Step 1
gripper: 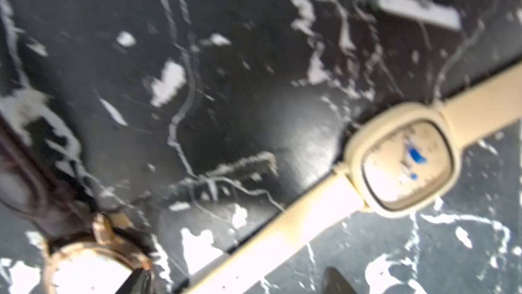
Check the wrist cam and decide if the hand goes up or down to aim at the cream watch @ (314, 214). Up
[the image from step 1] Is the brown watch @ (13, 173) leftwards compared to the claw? Yes
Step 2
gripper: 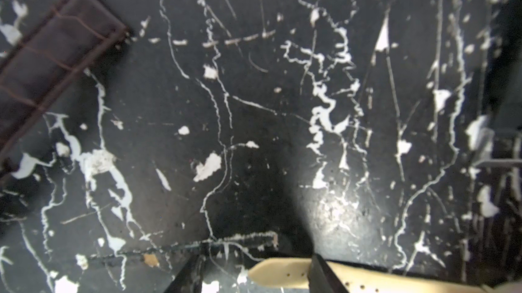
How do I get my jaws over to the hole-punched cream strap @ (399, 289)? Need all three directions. 0.063 metres right, then 0.006 metres down, then 0.006 metres back
